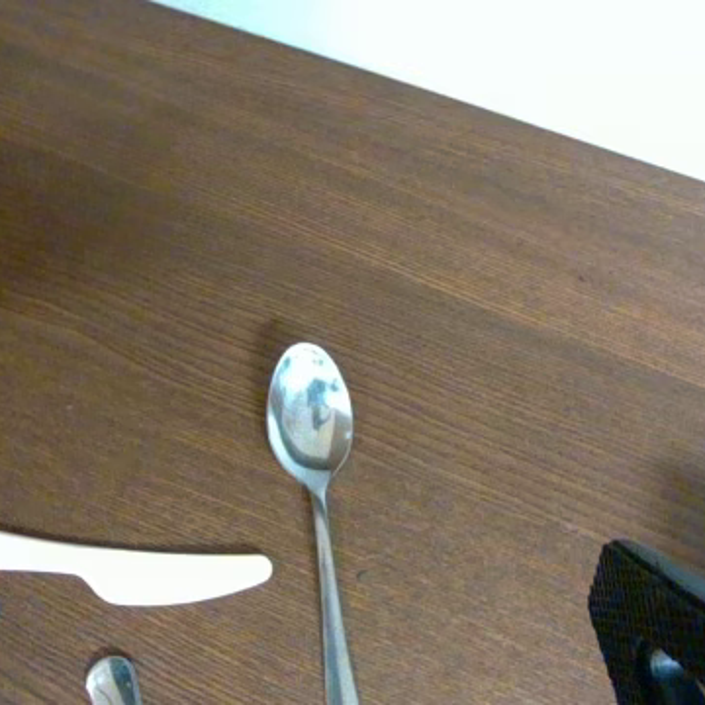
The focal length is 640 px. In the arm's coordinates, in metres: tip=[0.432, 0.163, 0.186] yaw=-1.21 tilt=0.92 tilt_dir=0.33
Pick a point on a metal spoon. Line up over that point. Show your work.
Metal spoon: pixel (306, 408)
Spot straight below the gripper: (269, 639)
Gap right in the image ≈ 0.013 m
Gap up in the image ≈ 0.098 m
Image right, in the arm's axes = (cos(yaw), sin(yaw)) = (cos(-1.21), sin(-1.21)) = (0.353, -0.936)
Image up, in the arm's axes = (-sin(yaw), cos(yaw)) = (0.936, 0.353)
Move = gap right × image right + gap up × image up = 0.013 × (0.353, -0.936) + 0.098 × (0.936, 0.353) = (0.096, 0.022) m
Target = tip + move = (0.432, 0.163) + (0.096, 0.022) = (0.528, 0.185) m
Length of the move = √(0.096² + 0.022²) = 0.098 m
Lined up already (within 0.02 m)? 0.098 ≥ 0.02, so no
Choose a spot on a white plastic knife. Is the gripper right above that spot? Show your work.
White plastic knife: pixel (136, 578)
Spot straight below the gripper: (269, 639)
Gap right in the image ≈ -0.059 m
Gap up in the image ≈ 0.023 m
Image right, in the arm's axes = (cos(yaw), sin(yaw)) = (cos(-1.21), sin(-1.21)) = (0.353, -0.936)
Image up, in the arm's axes = (-sin(yaw), cos(yaw)) = (0.936, 0.353)
Move = gap right × image right + gap up × image up = -0.059 × (0.353, -0.936) + 0.023 × (0.936, 0.353) = (0.001, 0.063) m
Target = tip + move = (0.432, 0.163) + (0.001, 0.063) = (0.433, 0.226) m
Length of the move = √(0.001² + 0.063²) = 0.063 m
Lined up (within 0.02 m)? 0.063 ≥ 0.02, so no
